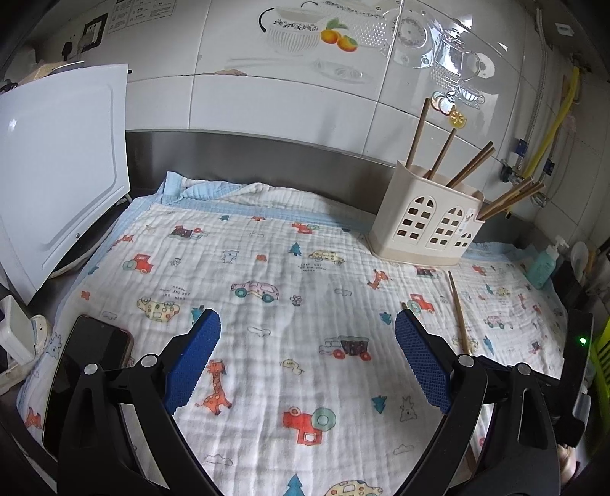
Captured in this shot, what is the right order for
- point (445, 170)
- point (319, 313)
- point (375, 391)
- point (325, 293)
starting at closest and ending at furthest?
point (375, 391) < point (319, 313) < point (325, 293) < point (445, 170)

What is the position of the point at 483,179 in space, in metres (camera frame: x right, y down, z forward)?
(0.423, -0.162, 0.431)

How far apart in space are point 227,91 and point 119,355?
0.41 m

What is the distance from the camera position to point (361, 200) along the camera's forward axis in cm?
43.8

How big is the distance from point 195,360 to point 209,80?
423 millimetres

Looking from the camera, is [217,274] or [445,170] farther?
[445,170]

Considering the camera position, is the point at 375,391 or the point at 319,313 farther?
the point at 319,313

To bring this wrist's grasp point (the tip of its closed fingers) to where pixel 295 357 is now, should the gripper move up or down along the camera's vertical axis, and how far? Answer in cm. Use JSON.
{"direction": "down", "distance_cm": 6.7}

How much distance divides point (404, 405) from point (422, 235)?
24.1cm

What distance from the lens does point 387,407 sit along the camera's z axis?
0.17 metres

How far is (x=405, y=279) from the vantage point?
32.5 centimetres

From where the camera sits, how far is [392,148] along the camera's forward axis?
0.40 m

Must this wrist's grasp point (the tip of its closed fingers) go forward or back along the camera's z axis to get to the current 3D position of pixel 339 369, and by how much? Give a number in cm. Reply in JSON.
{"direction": "forward", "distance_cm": 6.6}

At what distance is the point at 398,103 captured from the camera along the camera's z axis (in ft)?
1.13

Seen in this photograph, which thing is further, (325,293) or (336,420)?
(325,293)

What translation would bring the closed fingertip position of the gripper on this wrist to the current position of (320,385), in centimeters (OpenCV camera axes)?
(1.1, 8.7, 5.0)

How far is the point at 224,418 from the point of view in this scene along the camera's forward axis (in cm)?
13.8

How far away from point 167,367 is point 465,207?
38.1 cm

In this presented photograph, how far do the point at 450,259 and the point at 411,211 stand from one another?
14.7 centimetres

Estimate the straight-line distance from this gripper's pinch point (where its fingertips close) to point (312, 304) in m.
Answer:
0.13

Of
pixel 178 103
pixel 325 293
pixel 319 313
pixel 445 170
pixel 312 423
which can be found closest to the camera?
pixel 312 423

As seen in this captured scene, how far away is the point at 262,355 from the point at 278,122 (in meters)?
0.36

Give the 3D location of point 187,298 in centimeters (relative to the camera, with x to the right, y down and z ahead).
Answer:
(-12.6, 5.4, 22.1)

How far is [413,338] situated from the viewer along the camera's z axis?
0.300ft

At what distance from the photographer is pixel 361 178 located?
1.349 ft

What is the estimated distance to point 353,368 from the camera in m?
0.20

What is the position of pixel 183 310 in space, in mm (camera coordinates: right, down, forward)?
(-126, 64, 207)
